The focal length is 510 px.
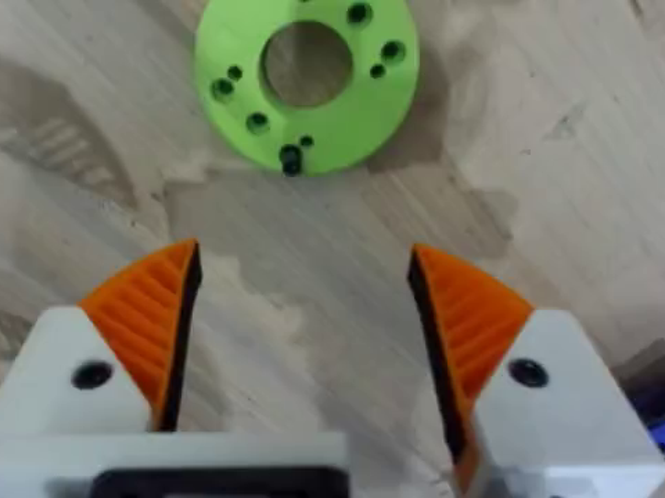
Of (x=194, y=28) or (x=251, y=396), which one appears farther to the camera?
(x=251, y=396)

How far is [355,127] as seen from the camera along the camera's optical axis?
0.690ft

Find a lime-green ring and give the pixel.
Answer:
[306, 76]

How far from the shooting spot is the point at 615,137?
0.778ft

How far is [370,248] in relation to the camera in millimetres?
262

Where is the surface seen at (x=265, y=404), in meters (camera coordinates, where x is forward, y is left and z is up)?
(0.317, 0.042, -0.098)

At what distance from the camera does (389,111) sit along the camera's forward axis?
207mm

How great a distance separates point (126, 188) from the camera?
0.784 feet

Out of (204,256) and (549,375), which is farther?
(204,256)

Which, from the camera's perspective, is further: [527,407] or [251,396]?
[251,396]

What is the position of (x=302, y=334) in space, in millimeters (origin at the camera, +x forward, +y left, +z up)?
(289, 17, -49)

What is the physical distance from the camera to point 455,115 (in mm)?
229

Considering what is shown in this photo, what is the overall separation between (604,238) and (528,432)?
0.672 ft

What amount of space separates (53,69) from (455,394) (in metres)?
0.21

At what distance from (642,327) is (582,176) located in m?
0.11

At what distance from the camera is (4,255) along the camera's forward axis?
25.6 centimetres

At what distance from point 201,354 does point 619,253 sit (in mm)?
233

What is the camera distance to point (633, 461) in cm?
8.7
